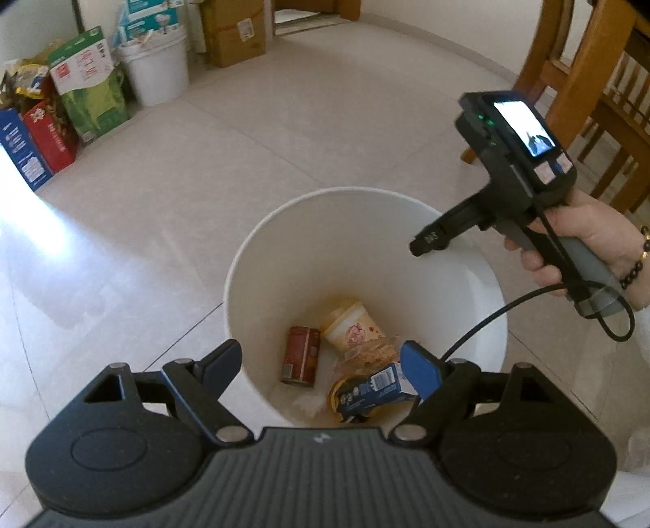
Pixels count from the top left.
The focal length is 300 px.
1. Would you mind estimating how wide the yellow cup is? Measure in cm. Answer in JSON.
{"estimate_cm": 7}
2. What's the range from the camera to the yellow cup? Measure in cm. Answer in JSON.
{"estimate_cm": 41}
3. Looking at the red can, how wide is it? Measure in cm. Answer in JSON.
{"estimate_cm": 5}
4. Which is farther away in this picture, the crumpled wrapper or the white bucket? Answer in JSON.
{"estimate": "white bucket"}
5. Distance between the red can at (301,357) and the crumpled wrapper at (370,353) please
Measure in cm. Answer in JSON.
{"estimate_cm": 9}
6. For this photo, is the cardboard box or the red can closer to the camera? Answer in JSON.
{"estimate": "red can"}
